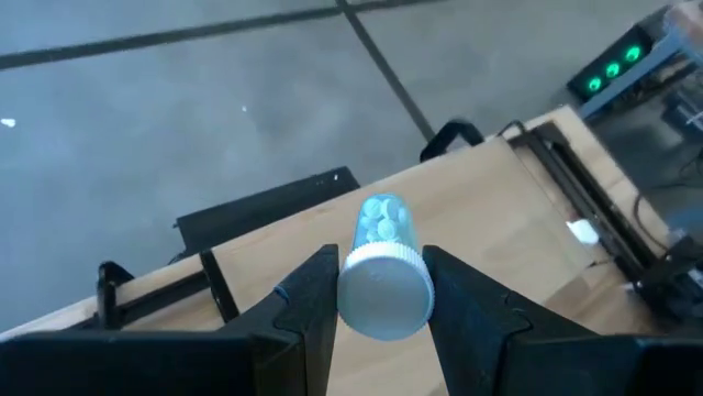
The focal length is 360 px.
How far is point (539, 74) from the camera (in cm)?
217.4
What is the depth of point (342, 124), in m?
1.616
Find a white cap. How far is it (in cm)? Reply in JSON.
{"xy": [385, 286], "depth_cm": 8.9}
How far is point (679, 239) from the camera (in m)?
0.679
